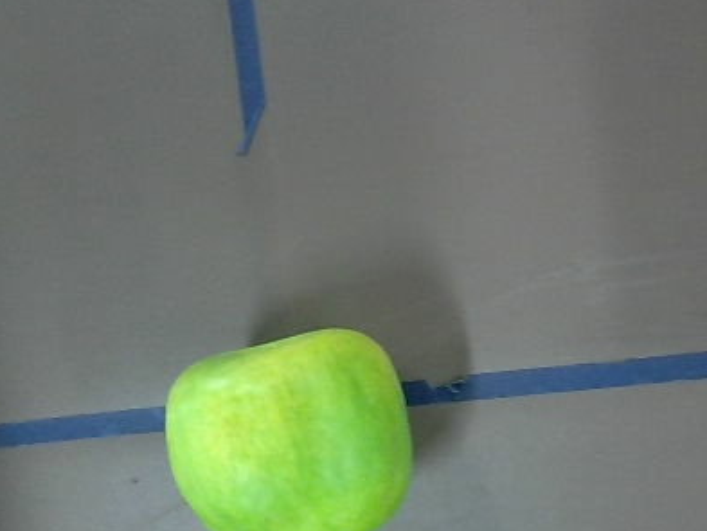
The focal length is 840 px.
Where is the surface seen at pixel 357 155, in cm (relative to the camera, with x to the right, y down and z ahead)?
(0.2, -4.2, 32.2)

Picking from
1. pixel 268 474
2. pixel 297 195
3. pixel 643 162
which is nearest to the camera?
pixel 268 474

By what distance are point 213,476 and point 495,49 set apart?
180 mm

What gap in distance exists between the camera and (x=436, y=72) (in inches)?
12.39

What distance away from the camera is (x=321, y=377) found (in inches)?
10.35

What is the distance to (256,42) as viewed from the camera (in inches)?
12.98

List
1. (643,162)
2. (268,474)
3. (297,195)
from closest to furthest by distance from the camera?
(268,474), (643,162), (297,195)

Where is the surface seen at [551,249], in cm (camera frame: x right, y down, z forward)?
(7.3, -0.6, 30.6)

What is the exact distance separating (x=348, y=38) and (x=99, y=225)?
0.124m

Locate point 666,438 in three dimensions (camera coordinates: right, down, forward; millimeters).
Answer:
(115, 64, 298)

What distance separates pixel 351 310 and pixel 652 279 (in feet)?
0.372

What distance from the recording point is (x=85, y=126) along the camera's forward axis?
346mm

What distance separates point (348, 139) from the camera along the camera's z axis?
32.3 centimetres

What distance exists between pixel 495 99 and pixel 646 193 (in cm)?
6.5

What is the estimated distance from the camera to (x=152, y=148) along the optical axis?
340 mm

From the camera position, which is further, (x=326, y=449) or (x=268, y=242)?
(x=268, y=242)

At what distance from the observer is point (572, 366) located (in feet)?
1.000

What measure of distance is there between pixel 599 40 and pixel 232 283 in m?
0.166

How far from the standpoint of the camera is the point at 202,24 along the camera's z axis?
0.334 m

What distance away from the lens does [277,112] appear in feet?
1.078

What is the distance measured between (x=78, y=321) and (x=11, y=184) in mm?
62

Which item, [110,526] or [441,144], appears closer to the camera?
[441,144]

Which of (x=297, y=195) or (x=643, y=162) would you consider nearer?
(x=643, y=162)
